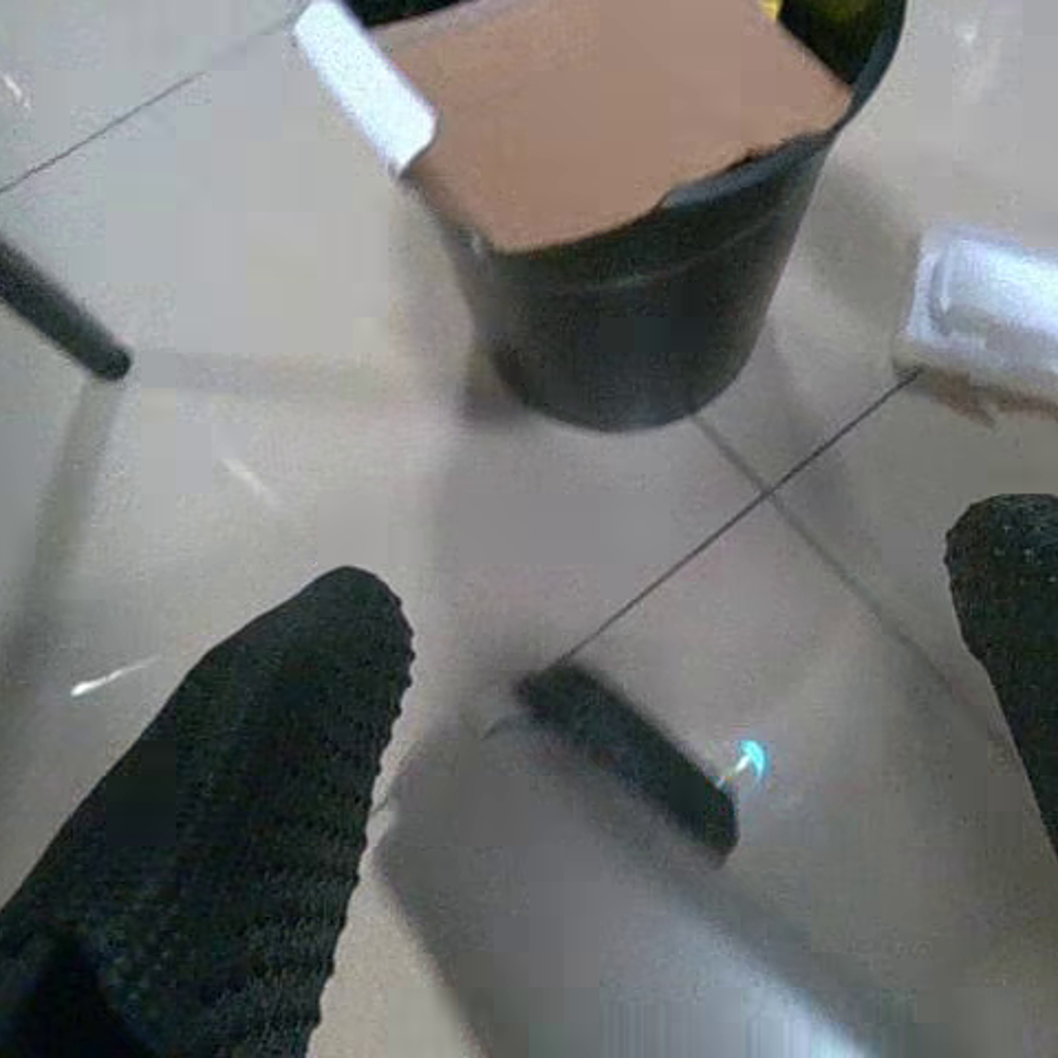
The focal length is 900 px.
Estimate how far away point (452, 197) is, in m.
0.335
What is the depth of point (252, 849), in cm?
6.4
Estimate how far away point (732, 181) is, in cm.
36.7
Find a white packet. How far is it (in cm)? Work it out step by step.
Location: (1015, 322)
Edge pixels: (1002, 394), (1038, 251)
Apparent span = √((1038 − 1002)² + (394 − 251)²) = 147 px
Actual span ≈ 10.4 cm
Depth = focal length × actual span / apparent span = 900 × 10.4 / 147 = 63.7 cm
